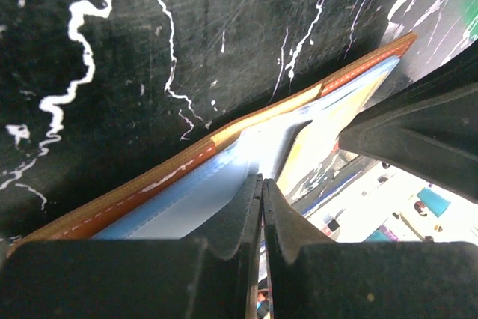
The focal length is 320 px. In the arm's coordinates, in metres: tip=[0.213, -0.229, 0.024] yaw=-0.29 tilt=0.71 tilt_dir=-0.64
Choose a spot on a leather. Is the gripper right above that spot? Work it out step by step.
Leather: pixel (87, 219)
Spot straight below the gripper: (250, 168)
Offset right in the picture ≈ -0.053 m
Offset up in the picture ≈ 0.060 m (measured in the arm's xy plane; from this camera angle, the point appears below the landing spot)
Picture right, in the arm's axes = (cos(yaw), sin(yaw)) = (cos(-0.29), sin(-0.29)) = (0.958, -0.286)
Picture up, in the arm's axes = (-sin(yaw), cos(yaw)) = (0.286, 0.958)
Move = offset right × picture right + offset up × picture up = -0.053 × (0.958, -0.286) + 0.060 × (0.286, 0.958) = (-0.034, 0.073) m
New position = tip + move = (0.213, -0.229) + (-0.034, 0.073) = (0.179, -0.156) m
Distance to move = √((-0.034)² + 0.073²) = 0.081 m
Lined up (within 0.02 m)? 0.081 ≥ 0.02, so no
